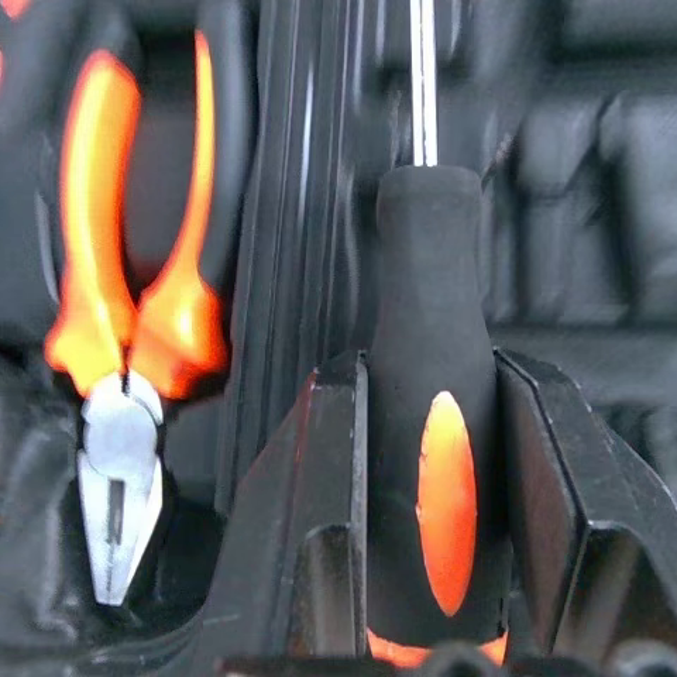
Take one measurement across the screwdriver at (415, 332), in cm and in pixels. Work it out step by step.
True size ≈ 1.7 cm
Edge pixels: (374, 332), (487, 332)
Size in the image = 487 - 374 = 113 px
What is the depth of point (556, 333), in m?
0.113
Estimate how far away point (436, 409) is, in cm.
7.6
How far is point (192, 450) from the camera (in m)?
0.107
